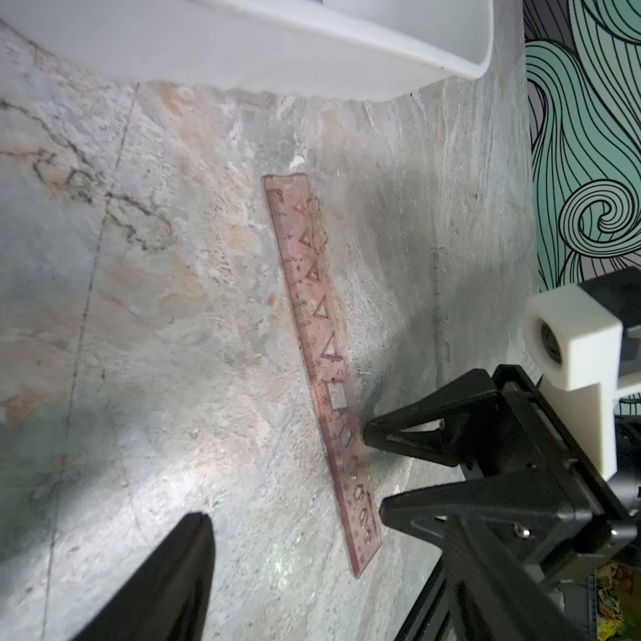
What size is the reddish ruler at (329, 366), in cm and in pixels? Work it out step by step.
True size ≈ 21.3 cm
Edge pixels: (286, 176), (372, 557)
Size in pixels = sqrt((372 - 286)^2 + (557 - 176)^2) = 391 px
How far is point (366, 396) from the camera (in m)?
0.220
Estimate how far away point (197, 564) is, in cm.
8.4
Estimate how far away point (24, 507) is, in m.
0.098
